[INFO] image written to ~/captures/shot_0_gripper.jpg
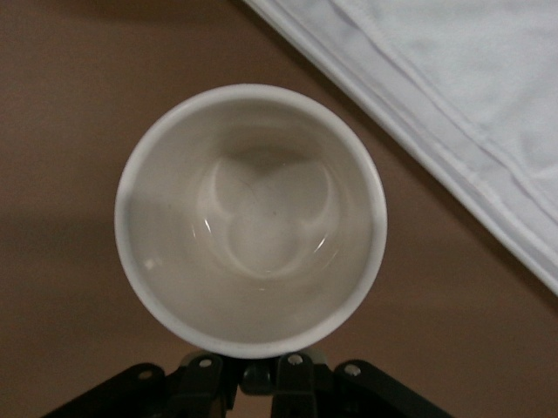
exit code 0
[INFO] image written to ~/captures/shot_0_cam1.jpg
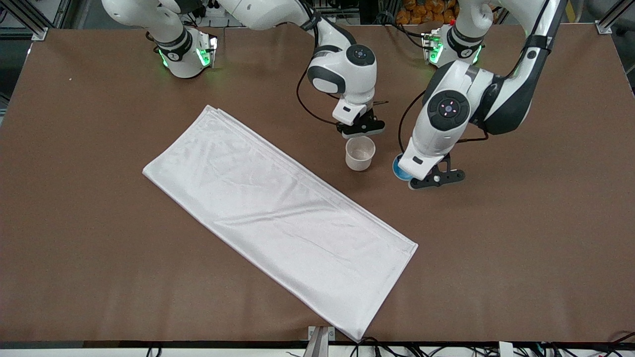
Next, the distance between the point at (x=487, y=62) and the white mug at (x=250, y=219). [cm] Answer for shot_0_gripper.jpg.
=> 18.8
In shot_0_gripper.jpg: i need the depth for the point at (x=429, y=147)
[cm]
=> 22.4
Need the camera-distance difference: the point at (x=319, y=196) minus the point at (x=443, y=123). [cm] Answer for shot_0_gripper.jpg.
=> -3.6
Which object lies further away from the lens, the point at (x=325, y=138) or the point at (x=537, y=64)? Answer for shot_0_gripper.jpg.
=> point at (x=537, y=64)
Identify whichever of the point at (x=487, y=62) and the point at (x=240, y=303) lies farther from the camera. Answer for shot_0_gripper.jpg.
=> point at (x=487, y=62)
